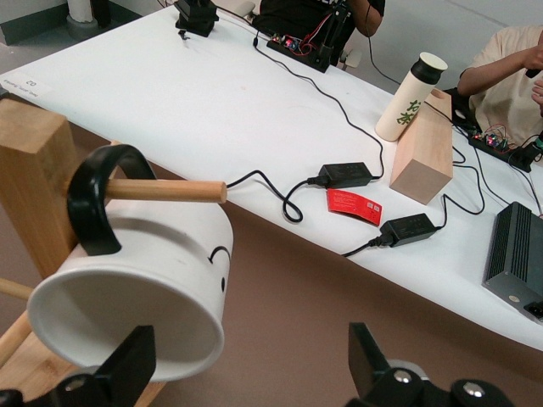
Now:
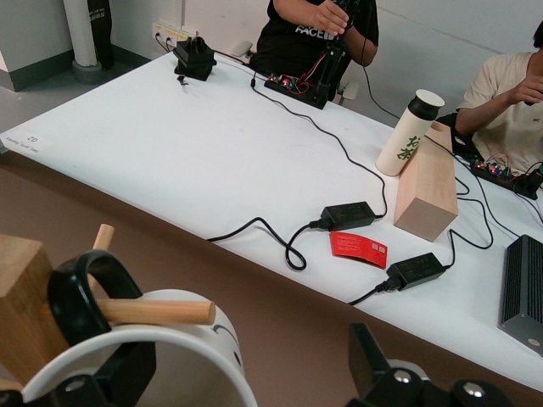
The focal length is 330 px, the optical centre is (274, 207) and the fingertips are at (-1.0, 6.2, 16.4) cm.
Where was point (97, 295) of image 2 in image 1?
[117, 178]
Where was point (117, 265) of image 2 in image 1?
[140, 160]
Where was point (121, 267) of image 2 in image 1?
[143, 162]
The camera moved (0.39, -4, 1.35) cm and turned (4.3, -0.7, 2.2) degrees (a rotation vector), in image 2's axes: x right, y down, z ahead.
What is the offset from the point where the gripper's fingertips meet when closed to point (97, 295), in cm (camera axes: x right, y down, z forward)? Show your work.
In image 1: (117, 178)
Lens distortion: small
Without the rotation = (117, 178) rotated by (-4.3, 0.7, -2.2) degrees = (122, 209)
Parallax in y = 209 - 295 = -86 px
Pixels from centre = 209 - 207 = 2 px
Depth = (focal length * move down - pixels from centre * move ahead) / parallax = (330 * (-4) - 2 * 1.35) / (-86) = (-1320 - 2.7) / (-86) = -1322.7 / (-86) = 15.4 cm
Right of the camera = (x - centre x) * depth / focal length = (97 - 274) * 15.4 / 330 = -8.3 cm
Down from the camera = (y - centre y) * depth / focal length = (295 - 207) * 15.4 / 330 = 4.1 cm
Offset = (right, down, depth) - fingertips = (-8.3, 4.1, 15.4) - (-1.0, 6.2, 16.4) = (-7.3, -2.1, -1.0) cm
Would the fingertips close on that exact spot? no
